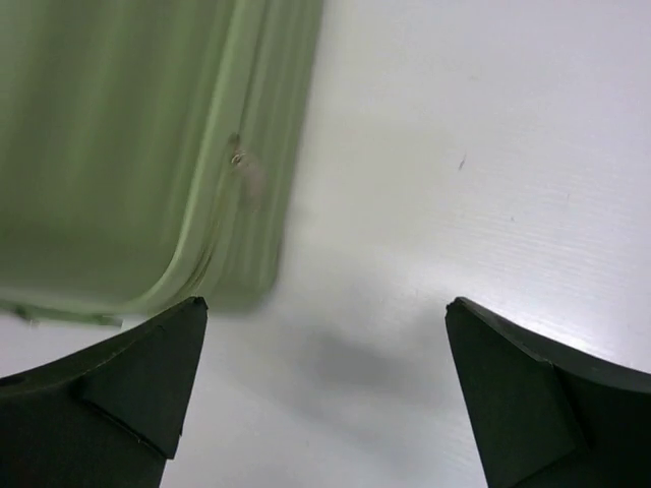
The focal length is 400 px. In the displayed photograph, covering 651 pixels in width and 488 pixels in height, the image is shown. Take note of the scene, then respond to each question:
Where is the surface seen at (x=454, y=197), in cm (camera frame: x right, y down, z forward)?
(9.2, -3.9, 30.5)

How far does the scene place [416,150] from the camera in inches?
12.53

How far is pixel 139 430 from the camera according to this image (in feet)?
0.32

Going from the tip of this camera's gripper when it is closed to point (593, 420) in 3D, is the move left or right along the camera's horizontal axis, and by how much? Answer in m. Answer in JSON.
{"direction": "right", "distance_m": 0.047}

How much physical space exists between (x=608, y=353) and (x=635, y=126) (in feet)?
0.53

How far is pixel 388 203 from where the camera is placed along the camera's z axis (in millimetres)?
316

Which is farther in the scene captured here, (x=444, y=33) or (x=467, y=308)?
(x=444, y=33)

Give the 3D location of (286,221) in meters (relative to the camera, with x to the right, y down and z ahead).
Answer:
(-0.039, -0.023, 0.333)

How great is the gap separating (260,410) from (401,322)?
128mm

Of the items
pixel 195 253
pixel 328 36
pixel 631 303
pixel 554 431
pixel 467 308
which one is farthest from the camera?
pixel 328 36

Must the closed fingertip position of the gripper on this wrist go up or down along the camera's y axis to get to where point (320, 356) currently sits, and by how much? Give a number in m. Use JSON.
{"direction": "down", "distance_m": 0.061}

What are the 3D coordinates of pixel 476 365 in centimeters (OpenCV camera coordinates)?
(4.3, 3.5, 11.9)

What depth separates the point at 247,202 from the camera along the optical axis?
0.847 ft

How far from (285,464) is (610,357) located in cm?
23.9

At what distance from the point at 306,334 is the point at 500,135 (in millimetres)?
214

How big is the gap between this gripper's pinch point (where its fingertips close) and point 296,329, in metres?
0.17

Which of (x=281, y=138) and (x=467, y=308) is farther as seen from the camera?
(x=281, y=138)

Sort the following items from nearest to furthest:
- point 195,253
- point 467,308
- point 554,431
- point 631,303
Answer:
1. point 554,431
2. point 467,308
3. point 195,253
4. point 631,303

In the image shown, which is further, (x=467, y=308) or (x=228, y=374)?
(x=228, y=374)

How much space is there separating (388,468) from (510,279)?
160 mm

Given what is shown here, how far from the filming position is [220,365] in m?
0.32

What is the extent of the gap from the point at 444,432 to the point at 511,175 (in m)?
0.19

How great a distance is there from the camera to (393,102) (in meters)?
0.33

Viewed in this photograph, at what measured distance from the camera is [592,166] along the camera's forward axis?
28.5 centimetres

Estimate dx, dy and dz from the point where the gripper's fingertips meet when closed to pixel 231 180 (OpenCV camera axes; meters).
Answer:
(-0.053, -0.059, 0.070)

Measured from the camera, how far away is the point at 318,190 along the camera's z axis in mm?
331

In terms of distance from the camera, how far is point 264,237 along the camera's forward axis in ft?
0.99
